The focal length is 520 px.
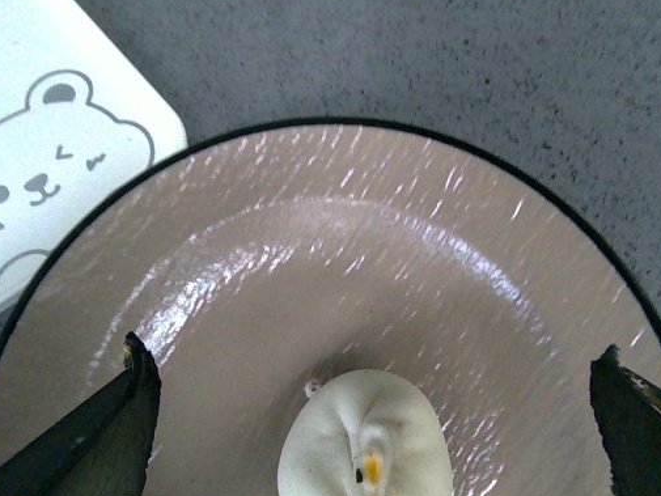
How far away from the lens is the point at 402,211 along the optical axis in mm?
185

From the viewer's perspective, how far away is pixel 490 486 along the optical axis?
160 mm

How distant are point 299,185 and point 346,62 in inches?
3.95

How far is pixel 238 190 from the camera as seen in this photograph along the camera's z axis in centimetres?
18.3

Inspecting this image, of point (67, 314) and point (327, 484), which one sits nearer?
point (327, 484)

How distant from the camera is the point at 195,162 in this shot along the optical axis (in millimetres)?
176

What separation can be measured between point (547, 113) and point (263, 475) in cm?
19.8

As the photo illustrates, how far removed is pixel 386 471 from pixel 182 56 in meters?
0.215

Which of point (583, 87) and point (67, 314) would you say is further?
point (583, 87)

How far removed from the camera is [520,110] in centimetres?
24.4

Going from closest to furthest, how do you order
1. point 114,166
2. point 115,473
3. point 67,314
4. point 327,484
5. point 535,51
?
point 115,473
point 327,484
point 67,314
point 114,166
point 535,51

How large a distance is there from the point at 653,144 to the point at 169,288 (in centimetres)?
21.6

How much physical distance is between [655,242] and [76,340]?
0.222 meters

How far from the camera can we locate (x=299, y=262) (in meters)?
0.190

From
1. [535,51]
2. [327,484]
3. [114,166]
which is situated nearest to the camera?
[327,484]

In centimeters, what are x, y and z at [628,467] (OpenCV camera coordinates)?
(5.1, 3.7, 8.8)

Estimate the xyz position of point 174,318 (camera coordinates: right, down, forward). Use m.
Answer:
(-0.054, 0.025, 0.179)

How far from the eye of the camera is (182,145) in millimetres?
232

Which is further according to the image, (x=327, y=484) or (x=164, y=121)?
(x=164, y=121)

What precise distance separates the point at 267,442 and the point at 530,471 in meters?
0.084

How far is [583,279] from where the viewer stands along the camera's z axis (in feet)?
0.542

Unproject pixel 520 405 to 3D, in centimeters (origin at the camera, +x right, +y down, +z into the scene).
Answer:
(6.1, 5.1, 16.7)

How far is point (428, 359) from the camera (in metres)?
0.179
